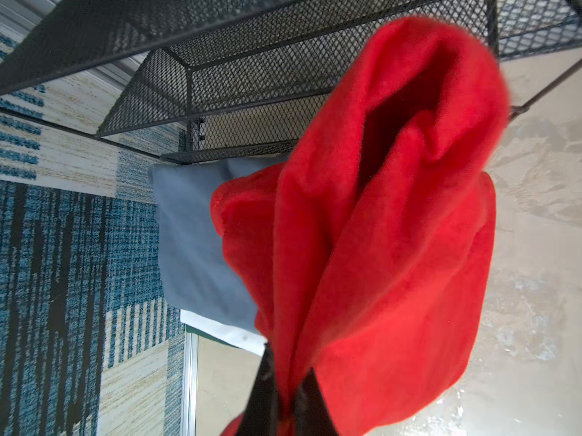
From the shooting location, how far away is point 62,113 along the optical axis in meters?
0.273

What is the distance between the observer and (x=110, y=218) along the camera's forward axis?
323mm

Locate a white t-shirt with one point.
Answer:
(222, 330)

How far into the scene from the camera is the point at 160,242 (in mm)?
318

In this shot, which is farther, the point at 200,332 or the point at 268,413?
the point at 200,332

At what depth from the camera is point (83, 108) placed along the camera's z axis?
0.293 meters

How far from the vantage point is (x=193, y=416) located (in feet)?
1.256

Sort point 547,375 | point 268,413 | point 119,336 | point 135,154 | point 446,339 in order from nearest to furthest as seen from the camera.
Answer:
point 268,413 → point 446,339 → point 547,375 → point 119,336 → point 135,154

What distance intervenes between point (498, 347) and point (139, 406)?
1.537 ft

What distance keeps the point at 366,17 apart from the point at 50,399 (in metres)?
0.497

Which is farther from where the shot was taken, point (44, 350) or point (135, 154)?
point (135, 154)

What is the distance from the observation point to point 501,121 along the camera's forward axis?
3.28 inches

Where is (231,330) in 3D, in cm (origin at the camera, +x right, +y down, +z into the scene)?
(-7.8, 13.8, 32.2)

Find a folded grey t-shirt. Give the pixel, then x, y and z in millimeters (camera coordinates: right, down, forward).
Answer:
[190, 242], at (-124, 28, 299)

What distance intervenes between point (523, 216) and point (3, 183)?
0.519 m

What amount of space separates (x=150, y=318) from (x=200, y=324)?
9.8 centimetres

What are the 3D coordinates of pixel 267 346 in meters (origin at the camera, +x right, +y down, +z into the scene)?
(-0.009, 0.043, 0.089)

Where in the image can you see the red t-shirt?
(383, 245)

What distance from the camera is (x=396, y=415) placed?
0.175 meters

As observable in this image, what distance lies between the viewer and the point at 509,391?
0.254m
